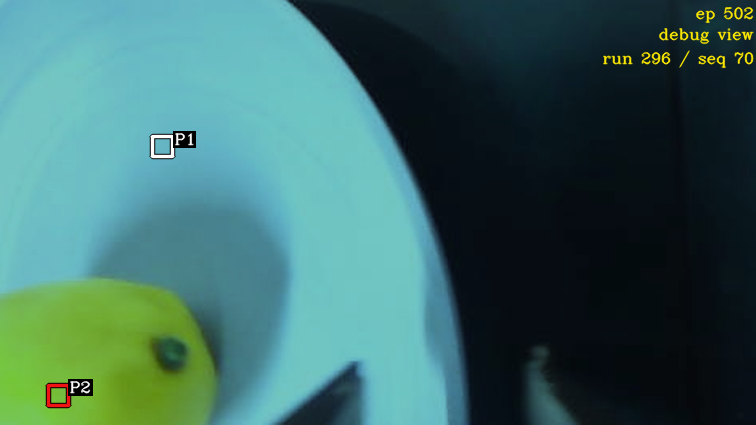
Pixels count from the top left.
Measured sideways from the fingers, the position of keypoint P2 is 0.07 m left.
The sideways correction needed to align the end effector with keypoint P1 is 0.07 m left.
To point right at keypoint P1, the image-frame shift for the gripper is up.
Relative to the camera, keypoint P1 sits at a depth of 0.18 m.
